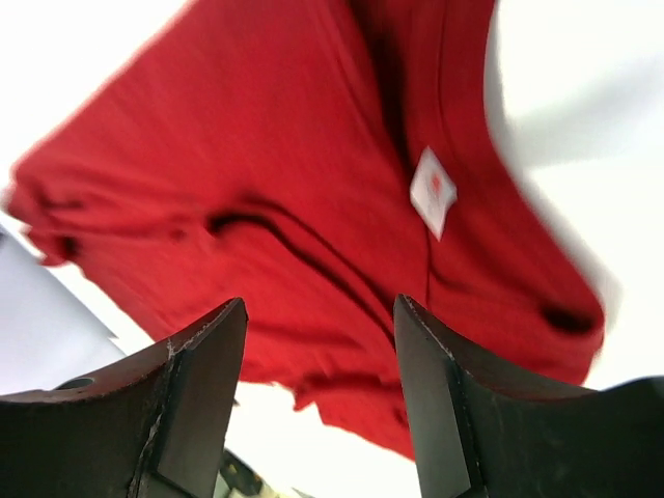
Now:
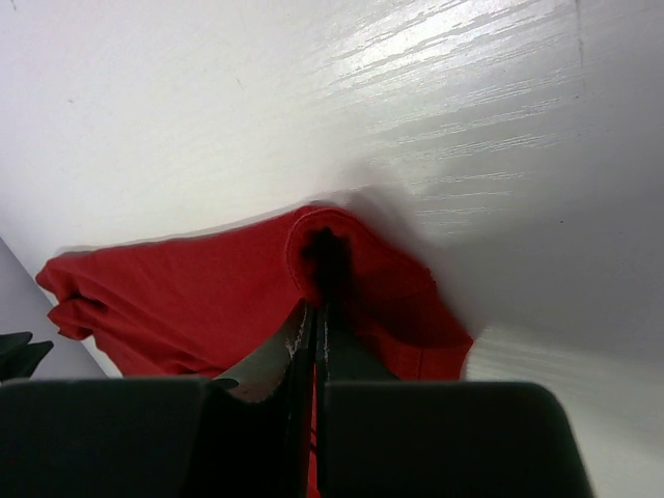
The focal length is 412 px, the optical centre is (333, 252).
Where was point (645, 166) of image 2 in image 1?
out of view
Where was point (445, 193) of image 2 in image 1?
out of view
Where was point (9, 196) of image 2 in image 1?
out of view
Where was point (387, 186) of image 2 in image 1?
out of view
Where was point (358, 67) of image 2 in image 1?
out of view
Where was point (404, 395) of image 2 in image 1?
on the gripper
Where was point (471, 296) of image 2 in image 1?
out of view
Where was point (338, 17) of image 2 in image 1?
out of view
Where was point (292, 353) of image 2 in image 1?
on the gripper
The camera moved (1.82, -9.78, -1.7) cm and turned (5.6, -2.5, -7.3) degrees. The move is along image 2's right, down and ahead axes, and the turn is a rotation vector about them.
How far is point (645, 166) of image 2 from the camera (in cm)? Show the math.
Match in image 1: out of view, so can't triangulate
Depth: about 8.1 cm
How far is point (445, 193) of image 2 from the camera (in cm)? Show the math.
Match in image 1: out of view, so can't triangulate
Depth: about 11.3 cm
